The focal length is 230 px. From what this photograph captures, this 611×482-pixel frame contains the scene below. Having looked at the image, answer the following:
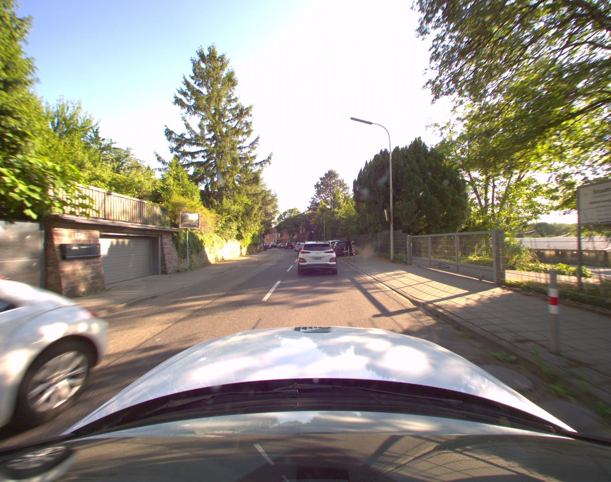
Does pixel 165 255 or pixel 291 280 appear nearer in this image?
pixel 291 280

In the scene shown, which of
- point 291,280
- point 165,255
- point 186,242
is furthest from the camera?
point 186,242

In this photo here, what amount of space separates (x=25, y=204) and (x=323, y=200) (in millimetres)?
44670

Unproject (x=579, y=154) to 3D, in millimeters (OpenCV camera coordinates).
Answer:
(6394, -2005, 5417)

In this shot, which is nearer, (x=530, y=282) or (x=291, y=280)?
(x=530, y=282)

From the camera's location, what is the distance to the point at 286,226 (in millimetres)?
70933

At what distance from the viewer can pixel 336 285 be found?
777 centimetres

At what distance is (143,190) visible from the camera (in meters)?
13.3

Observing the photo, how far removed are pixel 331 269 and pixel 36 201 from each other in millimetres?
9237

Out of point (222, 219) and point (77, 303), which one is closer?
point (77, 303)

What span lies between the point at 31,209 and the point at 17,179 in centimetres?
157

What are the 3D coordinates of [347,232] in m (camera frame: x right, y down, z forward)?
(5.47, -1.03, 33.38)

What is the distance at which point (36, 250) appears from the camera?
6241mm

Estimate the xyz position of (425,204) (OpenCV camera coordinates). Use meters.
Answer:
(7.11, -2.13, 14.09)

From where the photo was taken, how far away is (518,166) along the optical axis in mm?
6382

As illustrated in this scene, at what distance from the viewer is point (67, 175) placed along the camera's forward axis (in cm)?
591

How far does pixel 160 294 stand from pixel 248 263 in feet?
34.3

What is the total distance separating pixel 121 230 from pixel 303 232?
56.1 metres

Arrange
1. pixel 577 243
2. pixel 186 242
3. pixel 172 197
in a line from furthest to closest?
pixel 172 197, pixel 186 242, pixel 577 243

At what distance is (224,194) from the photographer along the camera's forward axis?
24.3 m

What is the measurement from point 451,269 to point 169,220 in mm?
13928

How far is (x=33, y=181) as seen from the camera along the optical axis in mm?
5590

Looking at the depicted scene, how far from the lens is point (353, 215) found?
84.3 ft
